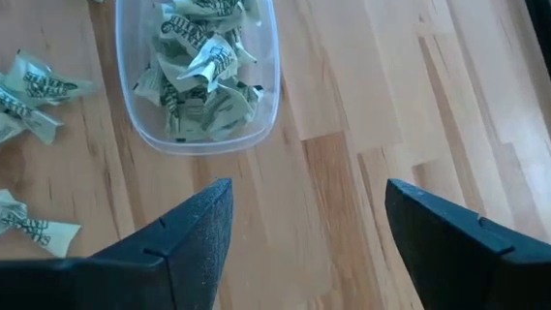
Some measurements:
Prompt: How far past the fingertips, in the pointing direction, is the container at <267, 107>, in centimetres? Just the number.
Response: 14.5

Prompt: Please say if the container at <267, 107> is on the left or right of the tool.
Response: left

